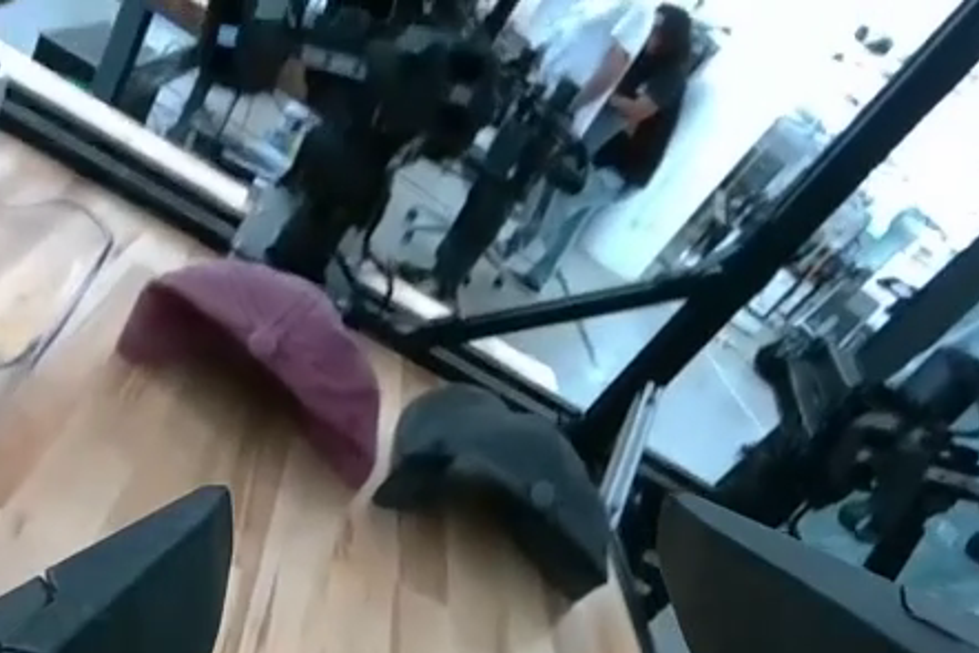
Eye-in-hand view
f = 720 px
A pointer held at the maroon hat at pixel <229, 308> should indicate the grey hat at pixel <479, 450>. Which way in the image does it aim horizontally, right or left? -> Right
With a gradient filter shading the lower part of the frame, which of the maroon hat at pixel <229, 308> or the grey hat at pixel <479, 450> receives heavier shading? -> The grey hat
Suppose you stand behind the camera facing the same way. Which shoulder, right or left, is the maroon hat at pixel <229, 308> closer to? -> Left
